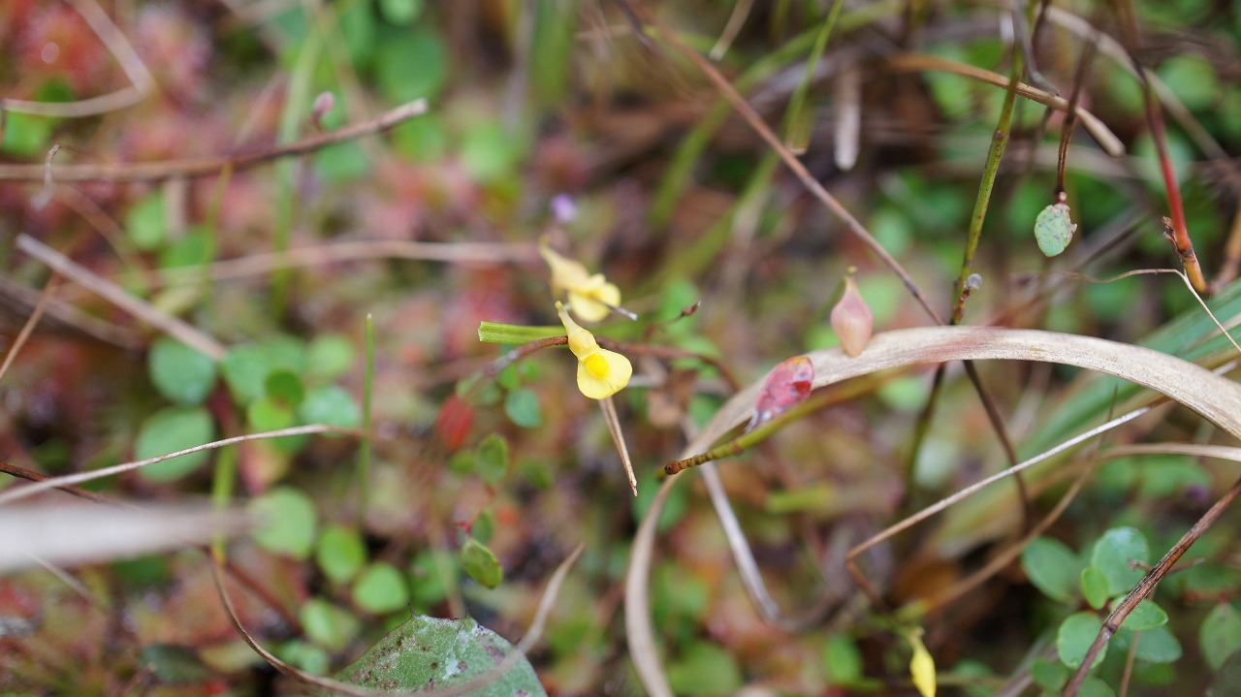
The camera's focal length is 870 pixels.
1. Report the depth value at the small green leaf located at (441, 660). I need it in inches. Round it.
Roughly 2 in
